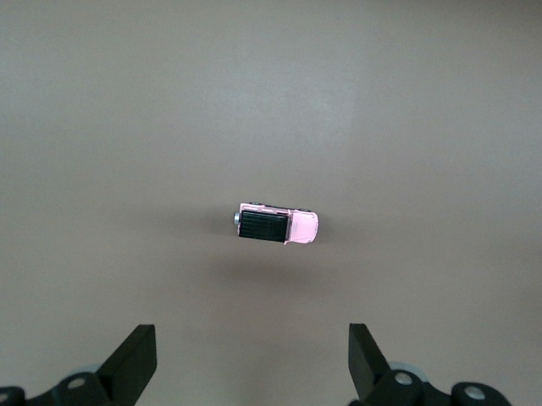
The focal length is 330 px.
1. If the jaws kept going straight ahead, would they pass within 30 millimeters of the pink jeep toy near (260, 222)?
yep
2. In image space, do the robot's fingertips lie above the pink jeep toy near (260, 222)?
nope
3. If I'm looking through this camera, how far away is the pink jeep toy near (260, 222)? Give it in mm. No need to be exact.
486
